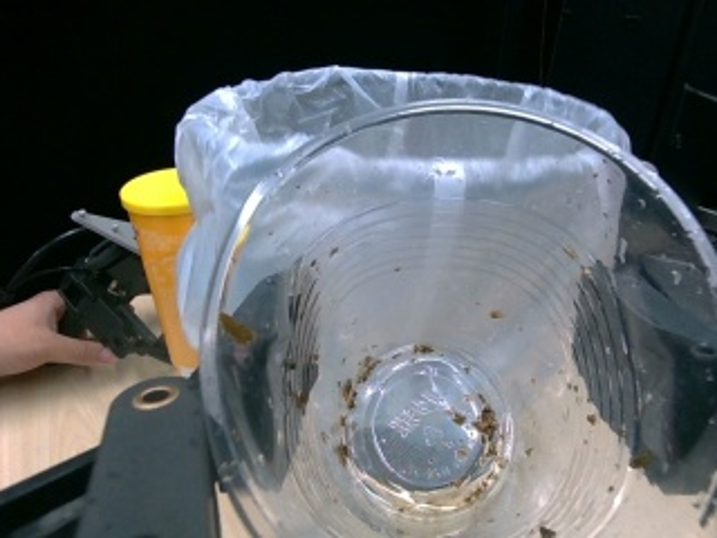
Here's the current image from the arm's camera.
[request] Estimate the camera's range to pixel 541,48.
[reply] Its depth is about 161.1 centimeters.
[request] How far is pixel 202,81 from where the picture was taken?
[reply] Around 111.7 centimeters.
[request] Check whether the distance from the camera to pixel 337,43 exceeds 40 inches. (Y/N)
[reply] Y
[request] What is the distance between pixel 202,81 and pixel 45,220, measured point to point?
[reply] approx 43.6 centimeters
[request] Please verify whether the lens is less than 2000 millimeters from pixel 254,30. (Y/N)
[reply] Y
